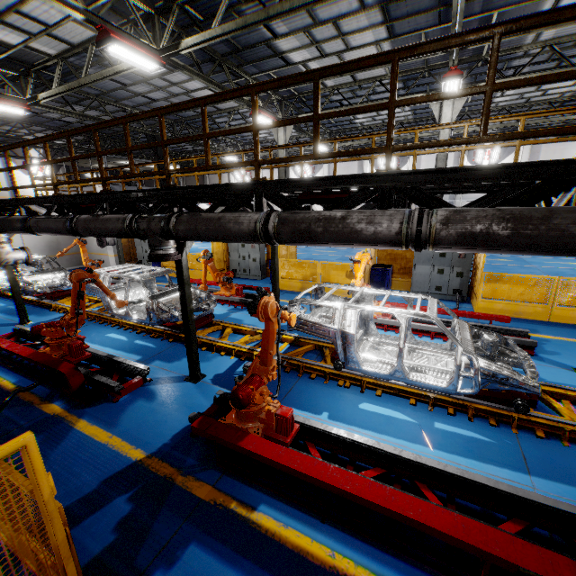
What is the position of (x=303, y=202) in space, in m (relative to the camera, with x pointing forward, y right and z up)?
(5.66, 0.31, 1.67)

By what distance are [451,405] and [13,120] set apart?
2546 cm

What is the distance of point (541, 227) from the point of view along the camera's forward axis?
278 centimetres

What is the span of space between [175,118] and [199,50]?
28.1 ft

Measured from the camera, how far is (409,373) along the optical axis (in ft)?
20.0

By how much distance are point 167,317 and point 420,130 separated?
27.6 feet

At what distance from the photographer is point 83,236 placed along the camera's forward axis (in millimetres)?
6469

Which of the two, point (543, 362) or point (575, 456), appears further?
point (543, 362)

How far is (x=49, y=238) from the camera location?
1861 cm

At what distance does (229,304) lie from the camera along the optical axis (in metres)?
11.6

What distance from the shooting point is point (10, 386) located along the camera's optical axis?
6.52m

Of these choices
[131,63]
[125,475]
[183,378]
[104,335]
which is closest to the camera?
[125,475]

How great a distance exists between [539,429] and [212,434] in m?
5.39

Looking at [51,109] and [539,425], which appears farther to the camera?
[51,109]

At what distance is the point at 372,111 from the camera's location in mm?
3656

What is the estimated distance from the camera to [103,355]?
7.02 metres

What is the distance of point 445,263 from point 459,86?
6245mm

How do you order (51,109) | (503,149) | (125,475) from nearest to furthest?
(125,475) → (51,109) → (503,149)

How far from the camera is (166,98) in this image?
1430cm

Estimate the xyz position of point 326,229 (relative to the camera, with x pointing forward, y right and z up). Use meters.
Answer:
(3.74, 0.50, 0.75)

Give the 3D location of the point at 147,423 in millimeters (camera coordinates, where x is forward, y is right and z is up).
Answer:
(5301, -2592, -2493)

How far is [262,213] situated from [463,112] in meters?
19.5

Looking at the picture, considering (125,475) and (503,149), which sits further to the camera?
(503,149)
